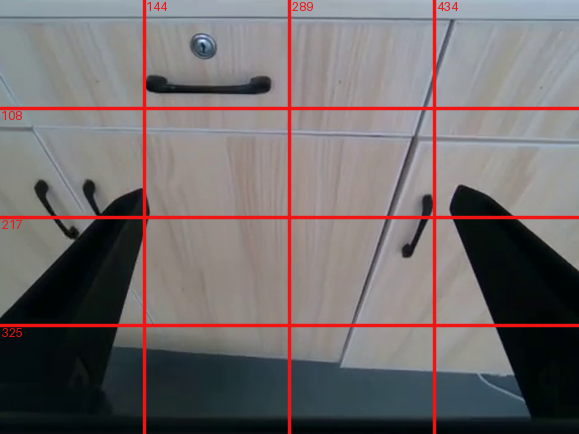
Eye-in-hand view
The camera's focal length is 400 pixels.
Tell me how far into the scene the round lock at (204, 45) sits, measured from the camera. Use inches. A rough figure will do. 15 inches
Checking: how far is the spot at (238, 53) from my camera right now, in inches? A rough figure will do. 15 inches
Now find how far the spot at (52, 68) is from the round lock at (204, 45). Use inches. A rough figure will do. 6 inches
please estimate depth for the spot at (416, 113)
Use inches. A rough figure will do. 18 inches
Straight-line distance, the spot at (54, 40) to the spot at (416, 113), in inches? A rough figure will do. 15 inches
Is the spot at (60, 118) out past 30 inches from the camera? no
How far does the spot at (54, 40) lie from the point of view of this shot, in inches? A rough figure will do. 15 inches
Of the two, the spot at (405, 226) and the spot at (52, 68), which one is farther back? the spot at (405, 226)
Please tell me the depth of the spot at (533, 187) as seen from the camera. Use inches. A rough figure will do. 22 inches
